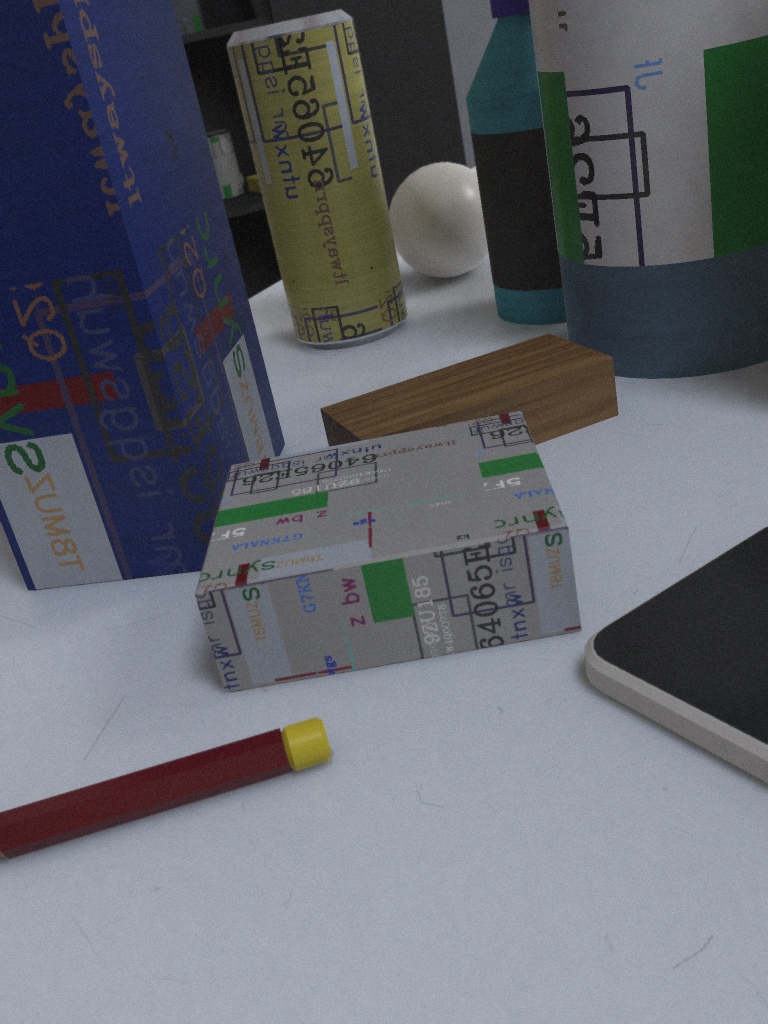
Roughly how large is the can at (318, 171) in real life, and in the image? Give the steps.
Actual size ≈ 13.2 cm
Opposite edges: (287, 21), (356, 345)
Apparent size = √((356 − 287)² + (345 − 21)²) = 331 px
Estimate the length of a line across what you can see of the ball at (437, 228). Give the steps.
Actual size ≈ 5.5 cm
Opposite edges: (428, 165), (445, 277)
Apparent size = √((445 − 428)² + (277 − 165)²) = 113 px
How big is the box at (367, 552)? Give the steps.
Actual size ≈ 8.2 cm
Opposite edges: (198, 582), (564, 518)
Apparent size = √((564 − 198)² + (582 − 518)²) = 372 px
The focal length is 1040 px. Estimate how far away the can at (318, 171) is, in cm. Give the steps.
Distance = focal length × actual size ÷ apparent size = 1040 × 13.2 ÷ 331 = 41.5 cm
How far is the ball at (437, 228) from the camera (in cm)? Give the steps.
Distance = focal length × actual size ÷ apparent size = 1040 × 5.5 ÷ 113 = 50.6 cm
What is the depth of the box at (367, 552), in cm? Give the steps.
Distance = focal length × actual size ÷ apparent size = 1040 × 8.2 ÷ 372 = 22.9 cm
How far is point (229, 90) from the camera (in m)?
2.04
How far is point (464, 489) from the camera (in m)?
0.25
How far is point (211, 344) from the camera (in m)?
0.31
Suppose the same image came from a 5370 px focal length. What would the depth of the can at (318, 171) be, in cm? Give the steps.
Distance = focal length × actual size ÷ apparent size = 5370 × 13.2 ÷ 331 = 214.2 cm
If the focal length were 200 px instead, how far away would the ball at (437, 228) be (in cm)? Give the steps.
Distance = focal length × actual size ÷ apparent size = 200 × 5.5 ÷ 113 = 9.7 cm
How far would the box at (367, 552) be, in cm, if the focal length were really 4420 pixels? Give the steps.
Distance = focal length × actual size ÷ apparent size = 4420 × 8.2 ÷ 372 = 97.4 cm
